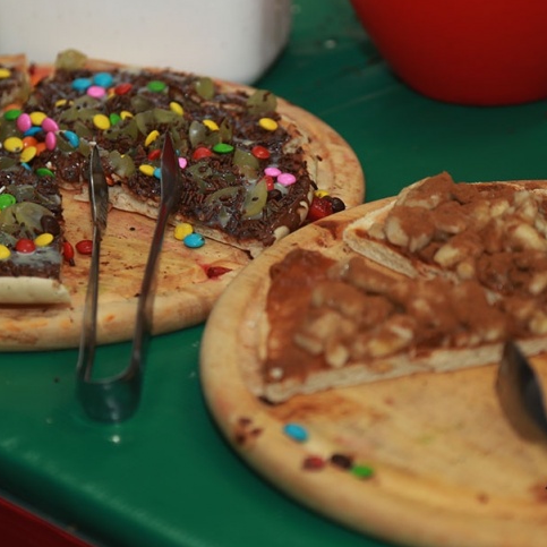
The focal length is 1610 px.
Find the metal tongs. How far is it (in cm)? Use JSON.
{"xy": [128, 381], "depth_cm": 83.5}
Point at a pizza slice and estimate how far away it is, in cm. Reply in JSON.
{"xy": [206, 138], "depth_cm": 104.6}
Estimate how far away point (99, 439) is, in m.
0.85
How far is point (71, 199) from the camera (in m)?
1.03
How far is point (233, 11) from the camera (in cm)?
115.0
